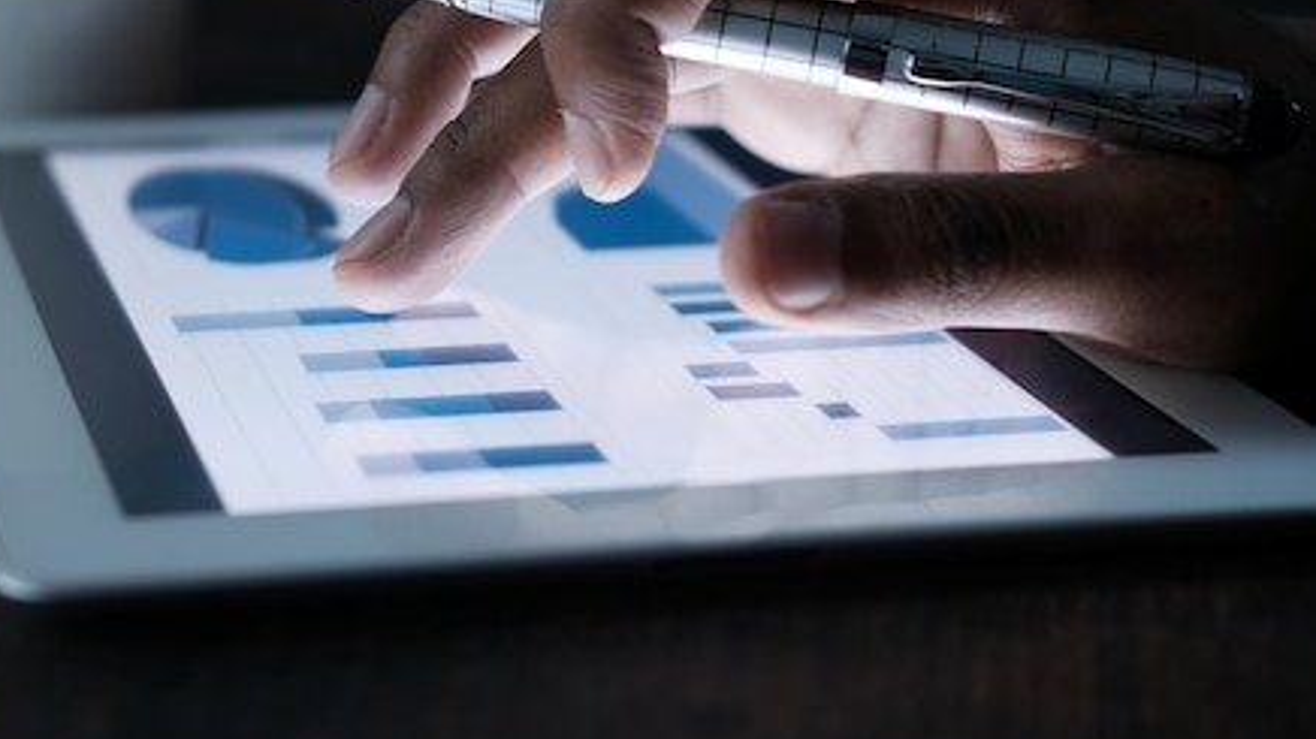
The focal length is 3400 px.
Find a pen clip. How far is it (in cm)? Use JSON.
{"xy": [1091, 98], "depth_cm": 47.2}
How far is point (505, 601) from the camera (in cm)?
42.1
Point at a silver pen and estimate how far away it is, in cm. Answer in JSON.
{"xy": [861, 43], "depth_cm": 47.5}
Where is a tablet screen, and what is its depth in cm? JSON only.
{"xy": [490, 351], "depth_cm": 48.5}
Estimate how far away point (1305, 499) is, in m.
0.440
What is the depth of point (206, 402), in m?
0.462
